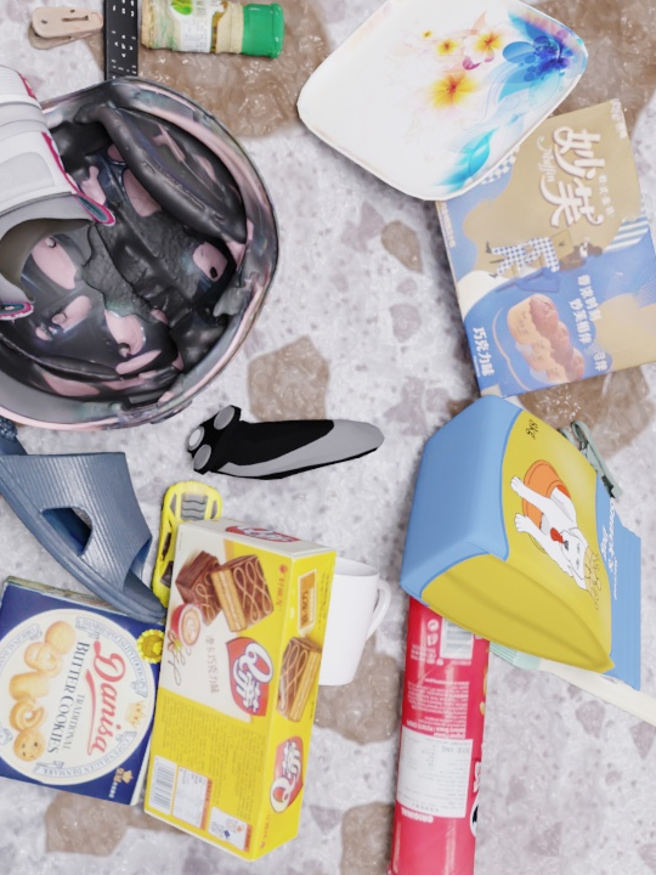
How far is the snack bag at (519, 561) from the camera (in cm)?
86.9
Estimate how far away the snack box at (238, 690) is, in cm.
83.6
